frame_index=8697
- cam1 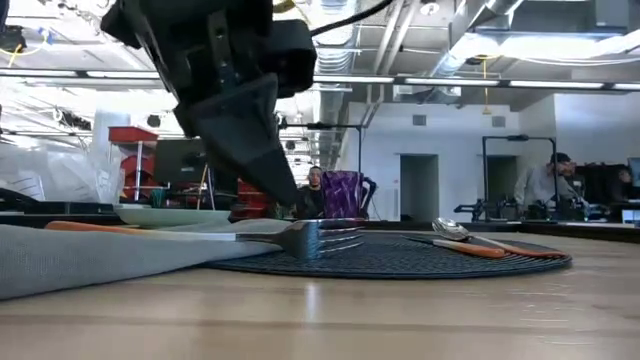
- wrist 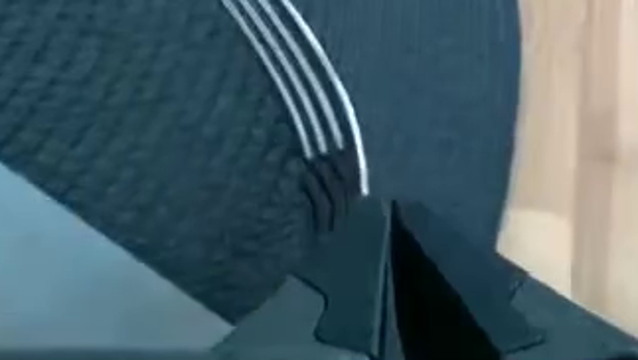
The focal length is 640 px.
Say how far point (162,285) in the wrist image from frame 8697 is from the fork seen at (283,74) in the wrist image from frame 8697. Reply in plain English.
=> approx 5.6 centimeters
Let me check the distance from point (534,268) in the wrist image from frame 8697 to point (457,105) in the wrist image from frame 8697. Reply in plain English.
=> approx 4.7 centimeters
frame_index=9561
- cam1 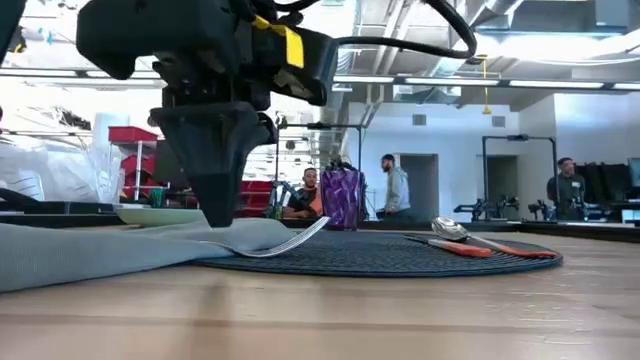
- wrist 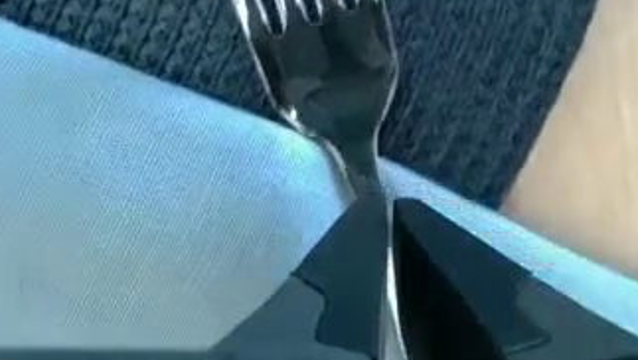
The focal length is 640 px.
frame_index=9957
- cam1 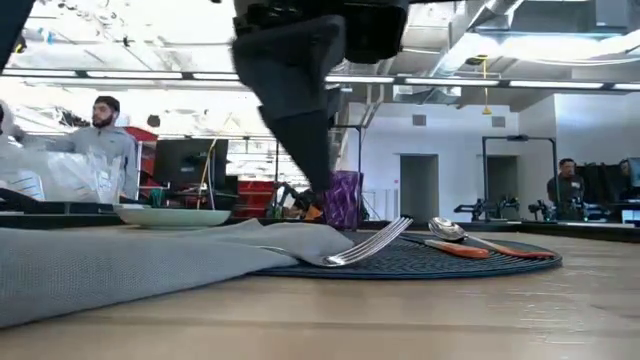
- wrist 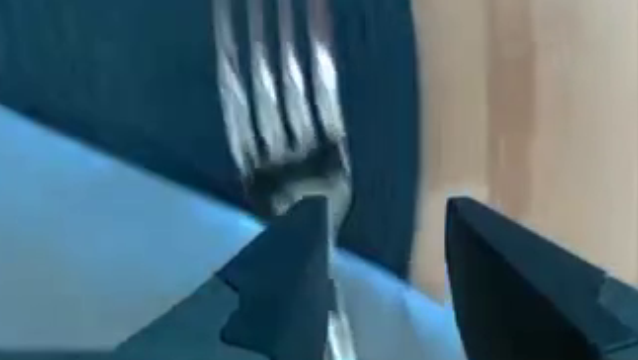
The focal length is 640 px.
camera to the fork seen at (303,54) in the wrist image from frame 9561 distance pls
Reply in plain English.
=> 10.5 centimeters or so.
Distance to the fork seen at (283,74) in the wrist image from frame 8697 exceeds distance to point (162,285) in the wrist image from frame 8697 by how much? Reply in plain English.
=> Estimated 2.6 centimeters.
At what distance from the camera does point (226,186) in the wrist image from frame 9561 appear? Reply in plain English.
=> Approximately 10.9 centimeters.
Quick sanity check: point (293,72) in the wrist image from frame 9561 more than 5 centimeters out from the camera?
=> Yes.
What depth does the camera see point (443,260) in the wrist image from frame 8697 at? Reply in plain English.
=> I'd say 8.0 centimeters.
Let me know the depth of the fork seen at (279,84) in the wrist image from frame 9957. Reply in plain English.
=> Roughly 15.1 centimeters from the viewpoint.
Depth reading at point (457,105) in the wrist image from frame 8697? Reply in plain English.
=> Around 16.7 centimeters.
